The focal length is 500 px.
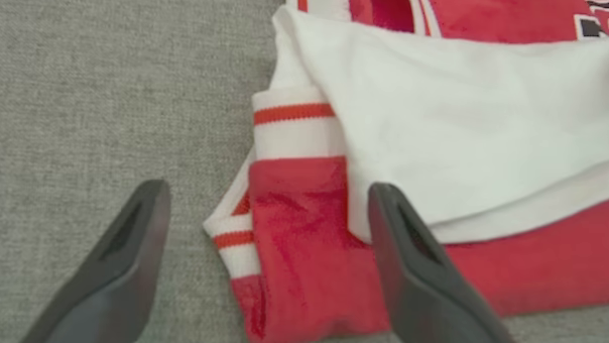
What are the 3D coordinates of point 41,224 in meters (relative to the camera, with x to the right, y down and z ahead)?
(-0.063, 0.013, 0.113)

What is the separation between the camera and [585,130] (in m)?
0.14

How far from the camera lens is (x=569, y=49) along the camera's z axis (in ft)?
0.51

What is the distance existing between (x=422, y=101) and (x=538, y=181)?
0.04m

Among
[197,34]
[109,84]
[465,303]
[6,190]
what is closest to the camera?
[465,303]

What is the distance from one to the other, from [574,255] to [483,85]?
5.4cm

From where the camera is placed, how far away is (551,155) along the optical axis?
0.14 m

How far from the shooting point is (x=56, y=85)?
13.3cm

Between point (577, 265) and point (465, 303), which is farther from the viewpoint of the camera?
point (577, 265)

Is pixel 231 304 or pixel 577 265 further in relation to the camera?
pixel 577 265

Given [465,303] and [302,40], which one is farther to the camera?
[302,40]

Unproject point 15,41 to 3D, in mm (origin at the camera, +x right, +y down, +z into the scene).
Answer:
(-85, -38, 136)

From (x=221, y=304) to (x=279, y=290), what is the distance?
16mm

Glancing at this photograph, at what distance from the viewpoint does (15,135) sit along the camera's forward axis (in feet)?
0.40

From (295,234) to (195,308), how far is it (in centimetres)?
3.0

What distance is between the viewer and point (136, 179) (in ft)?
0.41

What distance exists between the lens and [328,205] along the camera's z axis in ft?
0.40

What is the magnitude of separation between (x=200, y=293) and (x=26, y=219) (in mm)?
46

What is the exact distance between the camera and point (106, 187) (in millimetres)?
122

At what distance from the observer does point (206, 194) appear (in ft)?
0.43

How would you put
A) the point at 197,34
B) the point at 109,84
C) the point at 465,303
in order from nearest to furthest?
the point at 465,303 → the point at 109,84 → the point at 197,34

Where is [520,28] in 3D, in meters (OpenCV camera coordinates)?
(0.086, -0.058, 0.208)
